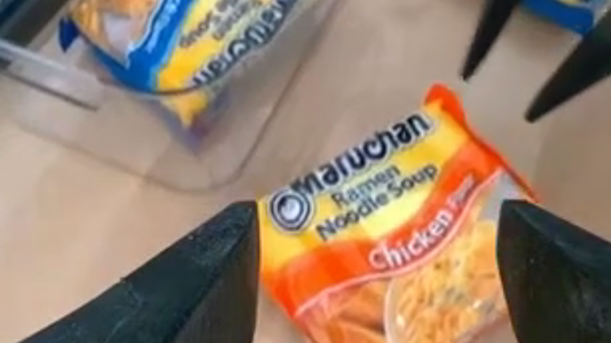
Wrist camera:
### In a 1x2 grid whose cells are indexed by increasing x, which cell contains the blue-and-yellow Maruchan noodle packet @ (180,14), column 1 or column 0?
column 0

### Numbering the items starting from the image's left edge, which gets number 1, the blue-and-yellow Maruchan noodle packet @ (180,14) or the orange Maruchan chicken packet @ (380,226)?
the blue-and-yellow Maruchan noodle packet

### If the image is revealed gradually from the bottom up, which of the blue-and-yellow Maruchan noodle packet @ (180,14) or the round logo @ (290,208) appears first?
the round logo

